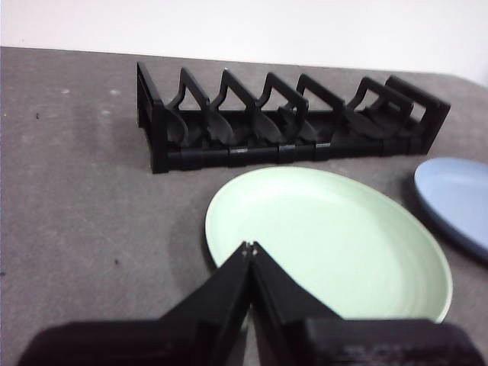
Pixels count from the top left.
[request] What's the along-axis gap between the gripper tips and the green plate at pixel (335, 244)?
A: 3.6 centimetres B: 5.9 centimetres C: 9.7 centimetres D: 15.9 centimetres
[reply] D: 15.9 centimetres
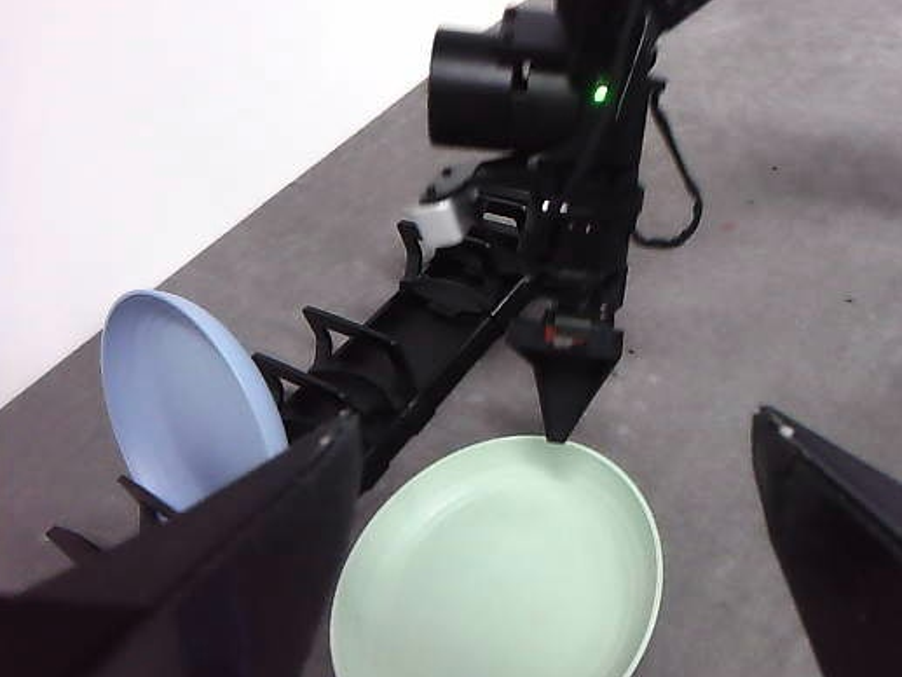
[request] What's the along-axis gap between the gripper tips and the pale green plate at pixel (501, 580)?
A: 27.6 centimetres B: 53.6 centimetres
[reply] A: 27.6 centimetres
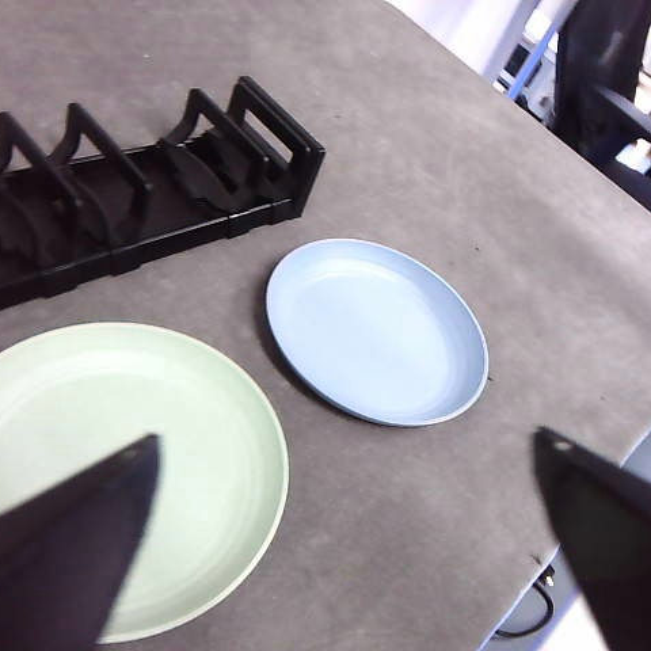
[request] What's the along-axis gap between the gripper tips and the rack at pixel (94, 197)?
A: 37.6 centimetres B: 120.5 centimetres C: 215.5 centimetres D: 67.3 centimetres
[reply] A: 37.6 centimetres
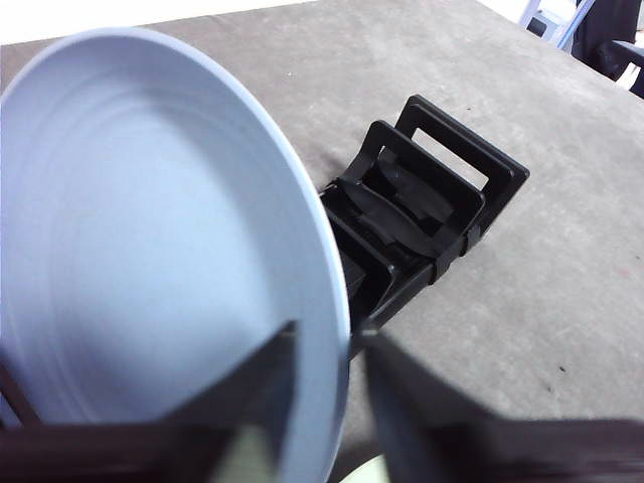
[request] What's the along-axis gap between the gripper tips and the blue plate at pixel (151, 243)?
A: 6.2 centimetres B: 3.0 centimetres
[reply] A: 6.2 centimetres
